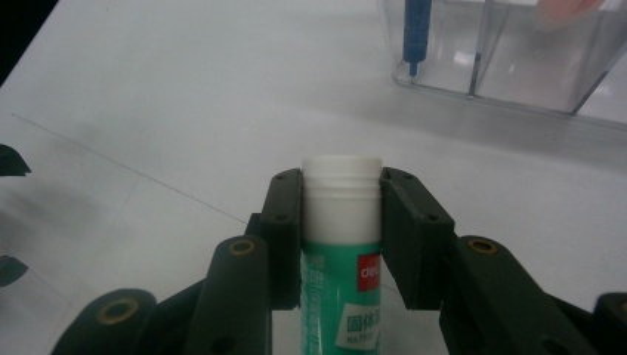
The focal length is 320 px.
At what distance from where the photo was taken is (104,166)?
23.4 centimetres

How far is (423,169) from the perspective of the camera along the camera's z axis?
153 mm

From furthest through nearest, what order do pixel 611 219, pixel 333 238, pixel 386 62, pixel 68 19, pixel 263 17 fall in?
pixel 68 19
pixel 263 17
pixel 386 62
pixel 611 219
pixel 333 238

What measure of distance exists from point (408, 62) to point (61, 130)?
0.279m

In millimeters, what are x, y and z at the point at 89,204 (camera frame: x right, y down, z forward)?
(-159, 20, 226)

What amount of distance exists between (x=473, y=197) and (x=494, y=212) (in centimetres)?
1.0

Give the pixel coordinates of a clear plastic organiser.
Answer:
(510,70)

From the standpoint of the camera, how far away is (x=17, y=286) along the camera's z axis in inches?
8.79

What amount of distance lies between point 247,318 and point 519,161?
0.138 m

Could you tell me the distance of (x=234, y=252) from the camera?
0.069 meters

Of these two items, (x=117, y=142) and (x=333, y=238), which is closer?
(x=333, y=238)

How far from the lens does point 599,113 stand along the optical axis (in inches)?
5.30

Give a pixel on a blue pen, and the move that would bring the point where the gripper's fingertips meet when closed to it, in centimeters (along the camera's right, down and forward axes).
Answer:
(416, 33), offset (3.8, -7.1, 3.1)

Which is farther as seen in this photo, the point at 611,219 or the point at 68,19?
the point at 68,19

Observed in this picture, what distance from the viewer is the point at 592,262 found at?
120mm

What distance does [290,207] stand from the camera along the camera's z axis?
0.262 feet

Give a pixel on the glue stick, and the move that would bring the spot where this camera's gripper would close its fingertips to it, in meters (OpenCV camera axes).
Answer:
[342, 244], offset (-0.001, 0.011, -0.027)

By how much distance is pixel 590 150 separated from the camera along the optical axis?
13.2cm

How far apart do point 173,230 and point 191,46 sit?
14.2 centimetres

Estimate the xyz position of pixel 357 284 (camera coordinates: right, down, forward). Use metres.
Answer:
(0.012, 0.028, 0.084)
